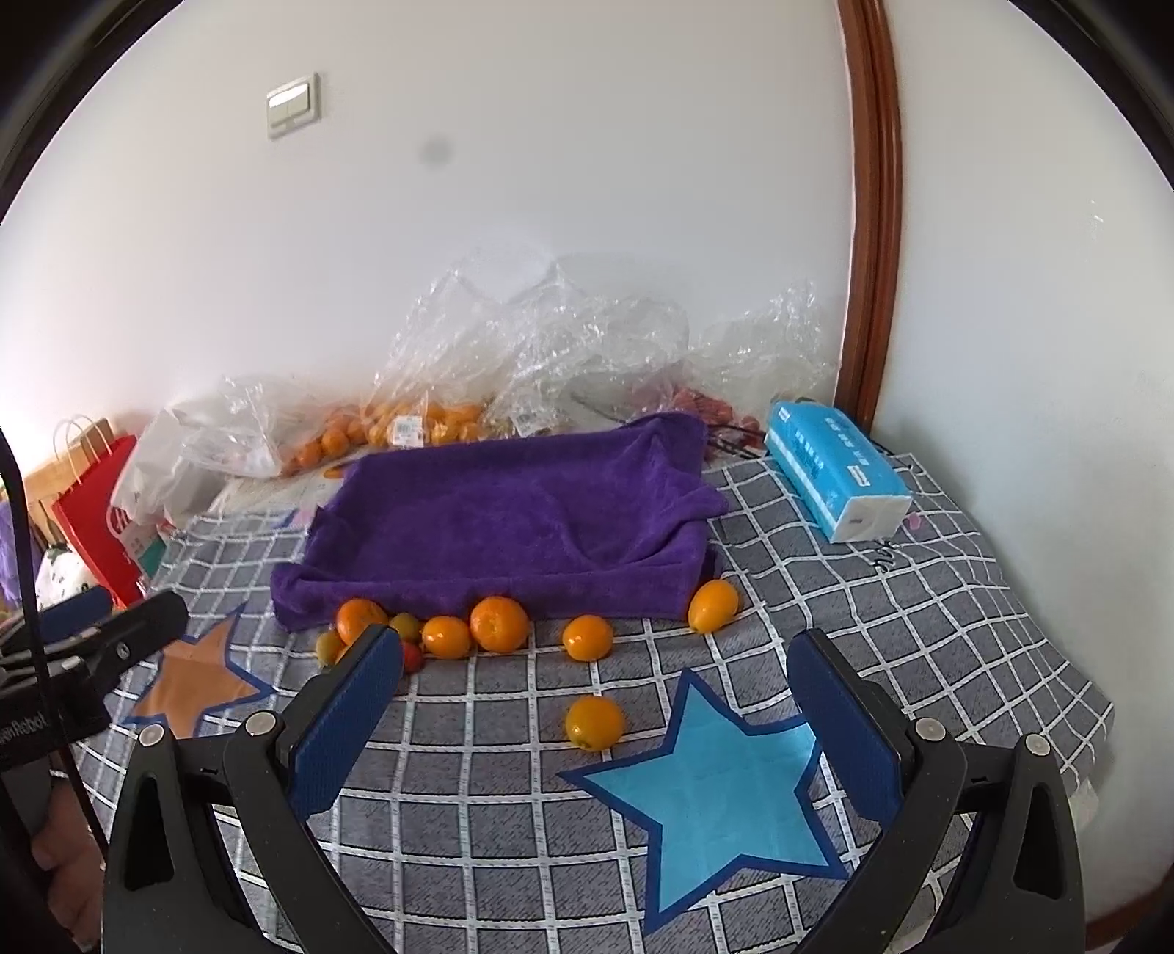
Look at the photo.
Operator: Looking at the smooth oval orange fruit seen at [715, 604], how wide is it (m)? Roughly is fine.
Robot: Approximately 0.04 meters.
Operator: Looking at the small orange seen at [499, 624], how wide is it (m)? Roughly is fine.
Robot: Approximately 0.04 meters.
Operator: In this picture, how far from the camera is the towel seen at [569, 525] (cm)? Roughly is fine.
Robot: 39 centimeters.
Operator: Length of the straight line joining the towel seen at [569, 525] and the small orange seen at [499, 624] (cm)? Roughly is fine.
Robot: Roughly 13 centimeters.
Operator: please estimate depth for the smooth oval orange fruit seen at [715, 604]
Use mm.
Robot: It's about 300 millimeters away.
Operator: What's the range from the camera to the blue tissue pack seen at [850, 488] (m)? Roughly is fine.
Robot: 0.33 meters from the camera.
